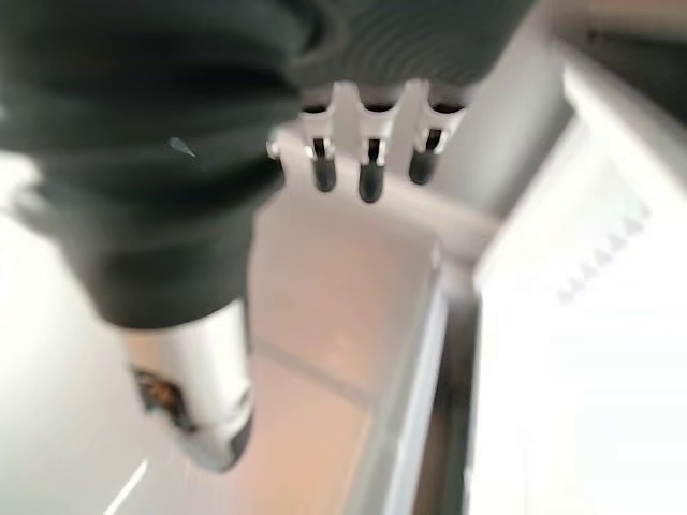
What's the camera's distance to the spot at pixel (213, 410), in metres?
0.12 metres
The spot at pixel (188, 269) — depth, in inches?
3 inches
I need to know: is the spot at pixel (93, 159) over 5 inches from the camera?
no
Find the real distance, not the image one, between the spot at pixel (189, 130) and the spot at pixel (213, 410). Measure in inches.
4 inches
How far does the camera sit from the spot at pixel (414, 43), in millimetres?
69 millimetres
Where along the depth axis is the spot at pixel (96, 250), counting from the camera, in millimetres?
81 millimetres
